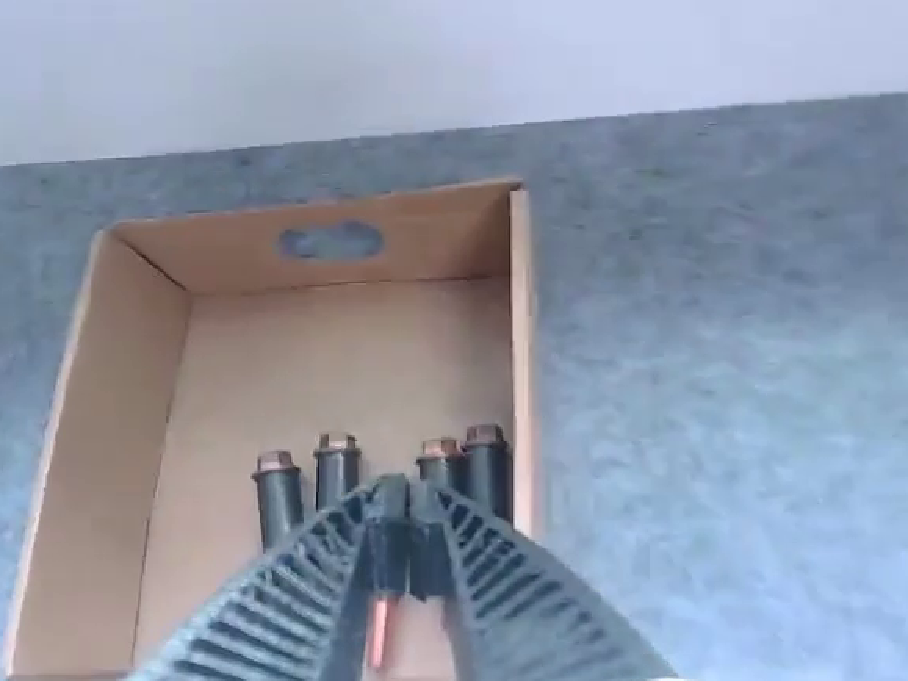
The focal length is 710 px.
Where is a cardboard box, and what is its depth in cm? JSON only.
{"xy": [221, 346], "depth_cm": 36.3}
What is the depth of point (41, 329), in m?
0.391
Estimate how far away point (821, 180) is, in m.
0.334
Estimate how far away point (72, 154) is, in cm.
42.4
